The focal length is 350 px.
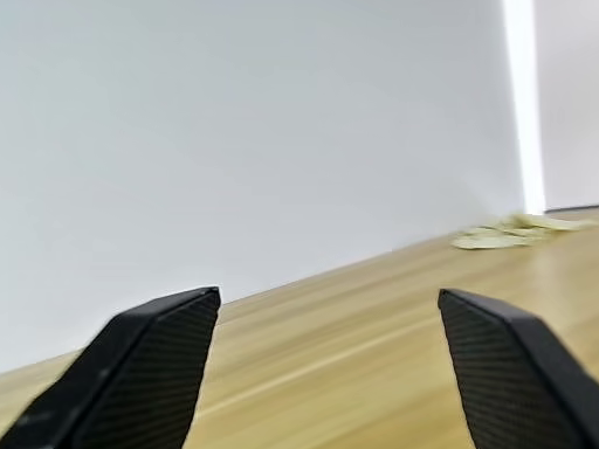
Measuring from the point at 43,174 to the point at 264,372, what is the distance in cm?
46.9

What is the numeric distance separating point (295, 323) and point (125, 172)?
1.233ft

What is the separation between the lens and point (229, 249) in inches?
26.18

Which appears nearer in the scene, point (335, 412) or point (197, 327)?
point (197, 327)

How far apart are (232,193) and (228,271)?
0.14 m

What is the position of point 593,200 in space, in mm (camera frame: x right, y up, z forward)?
(692, 57, 797)

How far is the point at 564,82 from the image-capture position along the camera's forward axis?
804 mm

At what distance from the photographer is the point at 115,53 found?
0.60 meters

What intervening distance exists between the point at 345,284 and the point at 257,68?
41.3 cm

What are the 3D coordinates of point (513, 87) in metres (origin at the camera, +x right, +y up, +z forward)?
(0.517, 0.332, 0.857)

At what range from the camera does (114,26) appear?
1.968 ft

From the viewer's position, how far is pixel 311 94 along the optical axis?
0.70 meters

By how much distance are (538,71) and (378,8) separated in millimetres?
430

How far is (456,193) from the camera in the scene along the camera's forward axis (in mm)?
821

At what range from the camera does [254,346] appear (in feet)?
1.40

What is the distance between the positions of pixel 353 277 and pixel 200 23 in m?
0.51

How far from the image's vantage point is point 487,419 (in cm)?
6.9

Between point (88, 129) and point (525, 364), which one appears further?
point (88, 129)

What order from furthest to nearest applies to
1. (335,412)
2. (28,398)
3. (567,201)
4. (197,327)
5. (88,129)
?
(567,201), (88,129), (28,398), (335,412), (197,327)

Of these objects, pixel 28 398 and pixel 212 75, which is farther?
pixel 212 75

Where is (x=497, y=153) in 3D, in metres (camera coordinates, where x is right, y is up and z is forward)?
(0.483, 0.172, 0.850)

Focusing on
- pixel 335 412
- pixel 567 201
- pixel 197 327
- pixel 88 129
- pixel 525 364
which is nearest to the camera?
pixel 525 364

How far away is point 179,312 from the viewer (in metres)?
0.08
